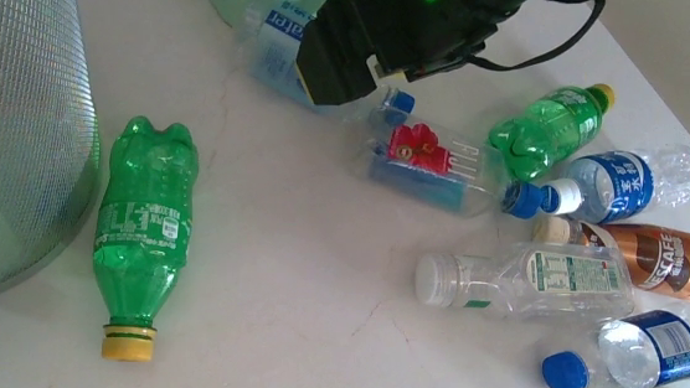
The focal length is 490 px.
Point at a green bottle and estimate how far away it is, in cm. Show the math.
Pixel: (143, 231)
Opposite edges: (126, 361), (157, 129)
Size in the image = √((157 − 126)² + (361 − 129)²) = 234 px
Actual size ≈ 15.5 cm
Distance from the camera = focal length × actual size / size in the image = 490 × 15.5 / 234 = 32.5 cm
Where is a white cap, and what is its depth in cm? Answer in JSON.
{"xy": [436, 280], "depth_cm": 35.8}
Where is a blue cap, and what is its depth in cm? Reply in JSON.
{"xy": [565, 373], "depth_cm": 36.9}
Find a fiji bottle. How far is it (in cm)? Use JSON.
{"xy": [428, 163], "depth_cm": 38.2}
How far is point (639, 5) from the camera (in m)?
0.609
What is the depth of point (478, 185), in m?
0.386
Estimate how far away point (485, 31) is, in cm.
28.6
